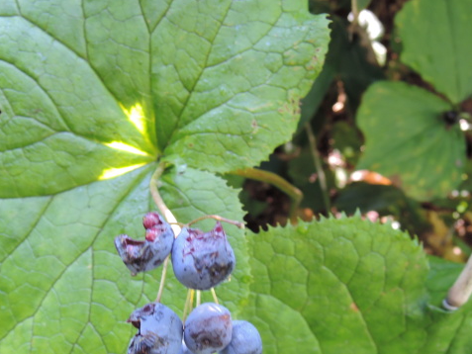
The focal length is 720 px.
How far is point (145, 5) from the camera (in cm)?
16.2
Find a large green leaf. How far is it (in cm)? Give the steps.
Pixel: (411, 138)
Opposite edges: (369, 87), (451, 189)
Apparent size = sqrt((451 - 369)^2 + (189 - 87)^2) = 131 px
Actual size: about 4.2 cm
Distance from the camera = focal length * actual size / apparent size = 720 * 4.2 / 131 = 23.1 cm
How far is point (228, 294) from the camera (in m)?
0.154
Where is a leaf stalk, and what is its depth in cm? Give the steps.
Pixel: (276, 184)
Opposite edges: (242, 168), (300, 204)
Apparent size = sqrt((300 - 242)^2 + (204 - 168)^2) = 68 px
Actual size: about 1.9 cm
Distance from the camera = focal length * actual size / apparent size = 720 * 1.9 / 68 = 20.1 cm
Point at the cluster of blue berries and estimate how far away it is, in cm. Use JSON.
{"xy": [204, 319], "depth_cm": 12.5}
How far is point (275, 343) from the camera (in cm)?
17.8
